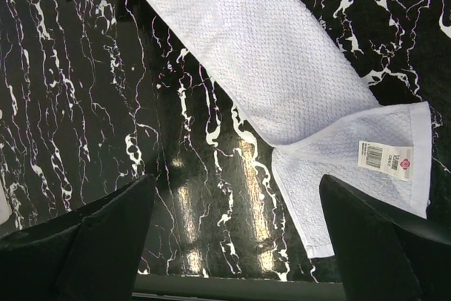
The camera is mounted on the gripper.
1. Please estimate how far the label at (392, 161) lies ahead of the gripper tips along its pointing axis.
6.8 centimetres.
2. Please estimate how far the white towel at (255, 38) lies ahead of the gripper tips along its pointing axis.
21.0 centimetres.
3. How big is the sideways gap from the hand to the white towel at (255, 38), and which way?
Right by 2.0 centimetres.
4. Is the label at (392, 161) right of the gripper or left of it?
Right.
